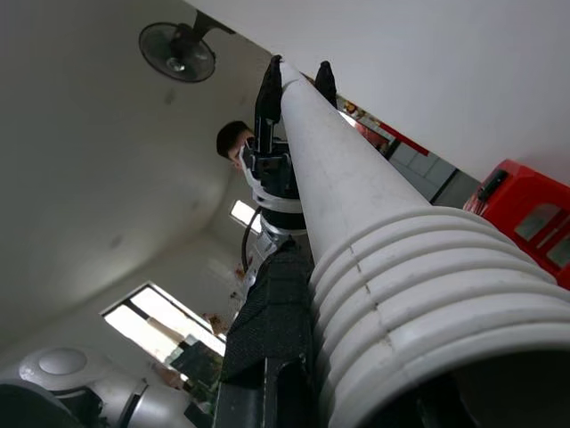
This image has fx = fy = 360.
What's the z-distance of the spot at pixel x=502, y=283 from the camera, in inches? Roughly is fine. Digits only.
3
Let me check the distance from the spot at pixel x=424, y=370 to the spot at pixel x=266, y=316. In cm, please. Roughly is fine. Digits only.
3
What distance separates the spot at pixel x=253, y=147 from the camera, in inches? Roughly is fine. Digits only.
13
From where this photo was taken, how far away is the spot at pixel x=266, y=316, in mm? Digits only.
72
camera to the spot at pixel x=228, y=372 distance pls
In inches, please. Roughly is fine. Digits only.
3
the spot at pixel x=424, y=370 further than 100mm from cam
No
